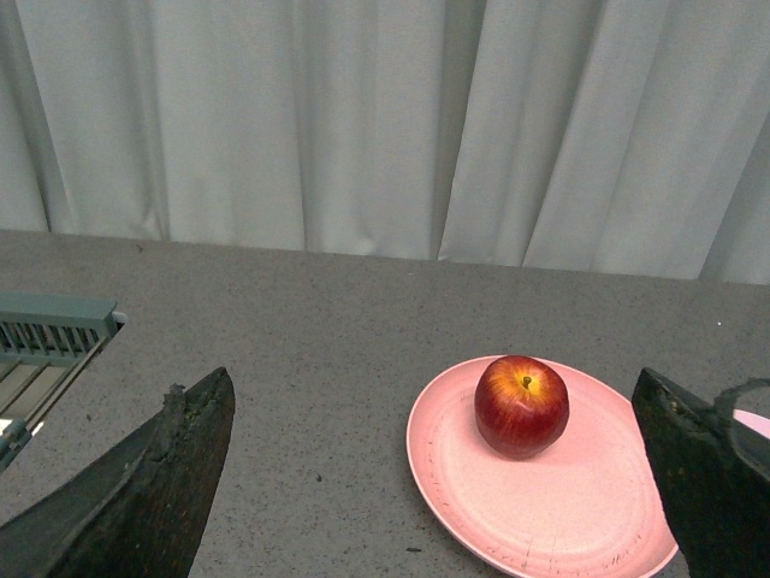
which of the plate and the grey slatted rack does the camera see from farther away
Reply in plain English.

Between the plate and the grey slatted rack, the one lying at greater depth is the grey slatted rack.

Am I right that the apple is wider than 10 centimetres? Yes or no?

No

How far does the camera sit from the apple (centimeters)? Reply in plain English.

In this image, the depth of the apple is roughly 38.1 centimetres.

